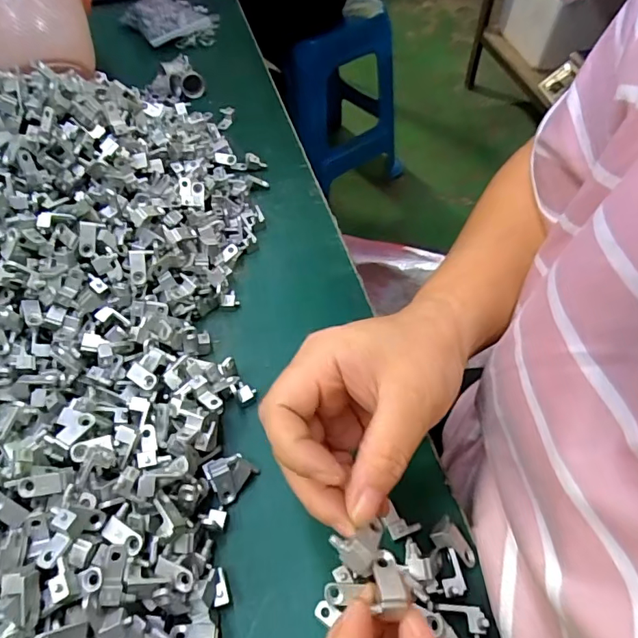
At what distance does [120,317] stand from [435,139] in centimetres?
141.0

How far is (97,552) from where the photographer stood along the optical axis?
0.237 m

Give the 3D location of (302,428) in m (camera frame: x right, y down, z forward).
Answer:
(-0.007, 0.045, 0.211)

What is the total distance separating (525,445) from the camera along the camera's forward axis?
22.9 cm

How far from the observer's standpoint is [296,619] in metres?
0.257

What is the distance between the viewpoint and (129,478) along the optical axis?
25.5cm

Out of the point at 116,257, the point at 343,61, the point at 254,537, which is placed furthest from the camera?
the point at 343,61

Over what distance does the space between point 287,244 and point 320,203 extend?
5.2 cm

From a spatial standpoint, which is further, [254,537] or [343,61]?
[343,61]

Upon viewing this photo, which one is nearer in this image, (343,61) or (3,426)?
(3,426)

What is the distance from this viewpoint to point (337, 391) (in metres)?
0.226

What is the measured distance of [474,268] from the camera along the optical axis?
280mm

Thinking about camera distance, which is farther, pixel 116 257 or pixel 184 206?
pixel 184 206

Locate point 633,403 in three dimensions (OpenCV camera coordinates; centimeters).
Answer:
(11.3, 3.0, 18.8)

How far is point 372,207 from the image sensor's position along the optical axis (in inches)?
55.75

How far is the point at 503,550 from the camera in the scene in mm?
261

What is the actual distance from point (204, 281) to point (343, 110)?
4.443 ft

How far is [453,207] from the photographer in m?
1.441

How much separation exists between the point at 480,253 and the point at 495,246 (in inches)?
0.44

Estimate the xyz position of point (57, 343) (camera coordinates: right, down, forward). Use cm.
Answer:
(-16.4, 1.5, 30.6)

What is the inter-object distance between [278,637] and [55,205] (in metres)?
0.296

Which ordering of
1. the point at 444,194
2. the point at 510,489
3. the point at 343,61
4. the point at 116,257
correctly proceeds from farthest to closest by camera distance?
the point at 444,194
the point at 343,61
the point at 116,257
the point at 510,489

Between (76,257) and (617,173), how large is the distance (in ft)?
0.995
